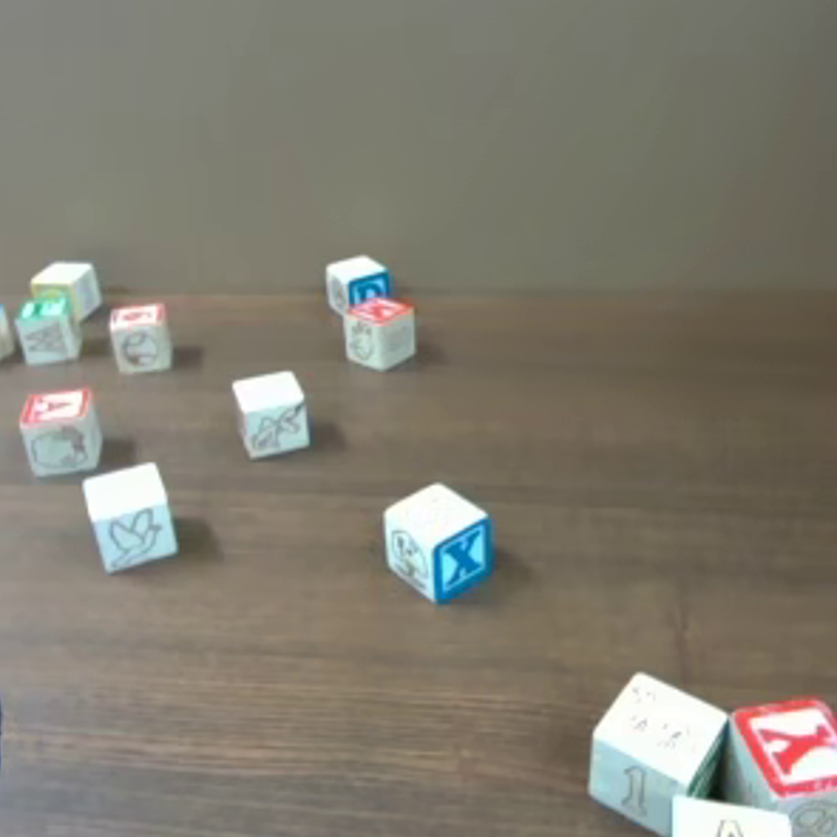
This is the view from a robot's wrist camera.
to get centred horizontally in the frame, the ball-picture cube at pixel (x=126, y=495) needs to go right.
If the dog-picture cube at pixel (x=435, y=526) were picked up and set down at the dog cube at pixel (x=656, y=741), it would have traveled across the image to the right.
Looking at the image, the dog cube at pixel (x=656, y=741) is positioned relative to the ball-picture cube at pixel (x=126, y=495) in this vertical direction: down.
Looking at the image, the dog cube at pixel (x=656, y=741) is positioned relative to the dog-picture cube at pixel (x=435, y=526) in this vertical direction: down.
